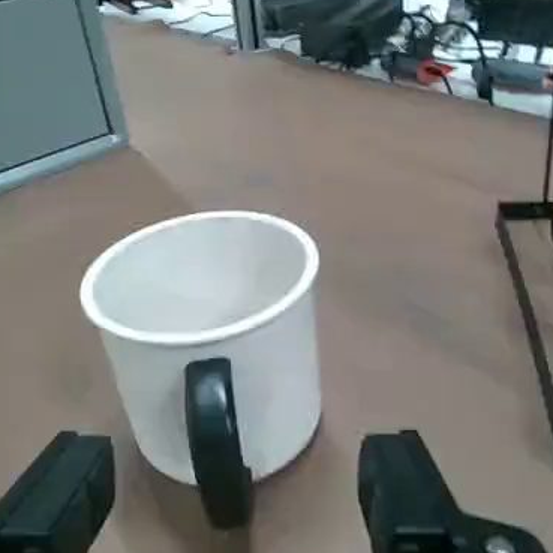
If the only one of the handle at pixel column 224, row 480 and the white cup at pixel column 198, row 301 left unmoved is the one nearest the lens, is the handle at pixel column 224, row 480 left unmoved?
yes
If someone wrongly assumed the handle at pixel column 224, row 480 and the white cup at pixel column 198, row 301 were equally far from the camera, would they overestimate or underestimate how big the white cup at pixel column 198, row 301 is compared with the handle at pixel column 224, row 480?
underestimate
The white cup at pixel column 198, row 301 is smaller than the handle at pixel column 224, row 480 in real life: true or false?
false
